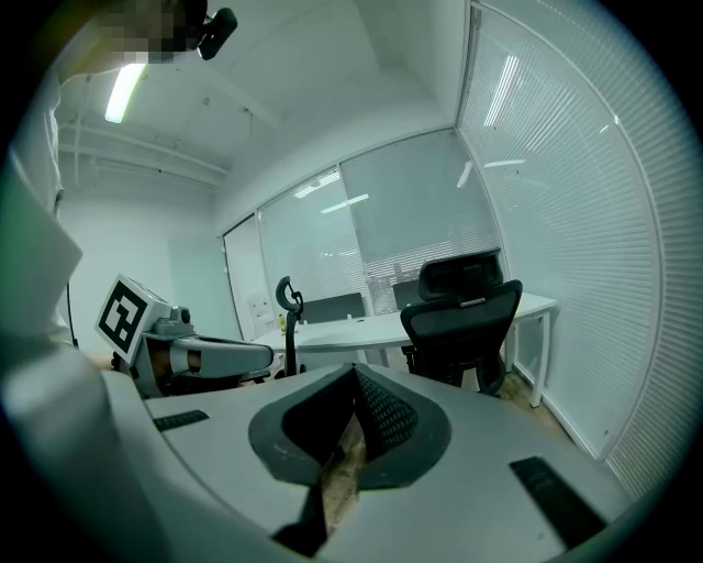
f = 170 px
Where along the depth axis is the point at (259, 252), counting from the camera? In centimeters, please. Tell me briefly.

About 203 cm from the camera.

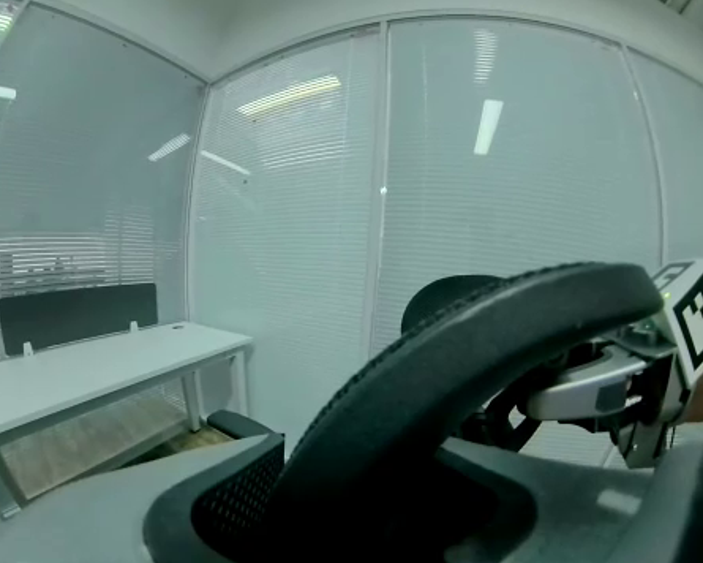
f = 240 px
Where along the depth axis is the point at (514, 241), counting from the camera? In centimeters, please. Tell me briefly.

About 81 cm from the camera.

